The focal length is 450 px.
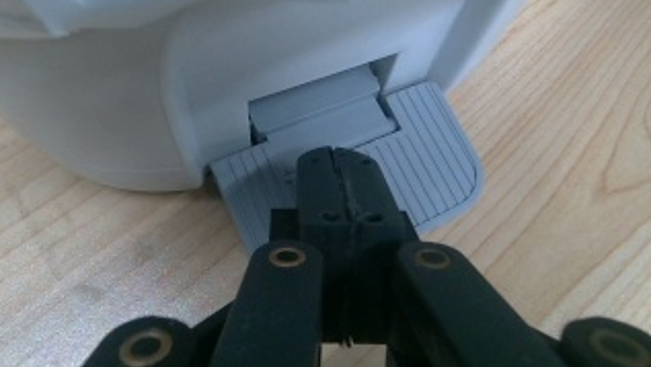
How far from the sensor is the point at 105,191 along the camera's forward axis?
11.9cm

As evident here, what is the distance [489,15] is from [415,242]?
0.196 ft

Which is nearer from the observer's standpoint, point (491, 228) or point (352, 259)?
point (352, 259)

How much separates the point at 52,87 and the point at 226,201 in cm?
4.0

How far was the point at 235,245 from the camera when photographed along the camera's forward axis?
0.386 ft

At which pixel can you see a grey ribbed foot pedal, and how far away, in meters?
[428,156], 0.104 meters

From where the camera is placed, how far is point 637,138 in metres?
0.146

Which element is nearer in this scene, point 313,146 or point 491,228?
point 313,146

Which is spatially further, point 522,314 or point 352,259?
point 522,314

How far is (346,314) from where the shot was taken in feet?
0.265

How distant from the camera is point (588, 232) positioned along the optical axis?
0.429ft

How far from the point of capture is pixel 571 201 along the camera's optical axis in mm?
134

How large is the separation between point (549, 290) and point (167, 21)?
0.374 ft

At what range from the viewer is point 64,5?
0.040 m

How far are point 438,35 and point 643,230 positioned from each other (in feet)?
0.268

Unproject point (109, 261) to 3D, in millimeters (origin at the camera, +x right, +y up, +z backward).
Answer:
(-56, -20, -112)

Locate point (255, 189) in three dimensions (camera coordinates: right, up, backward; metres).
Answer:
(-0.015, -0.001, -0.096)

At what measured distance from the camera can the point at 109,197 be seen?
0.118 metres
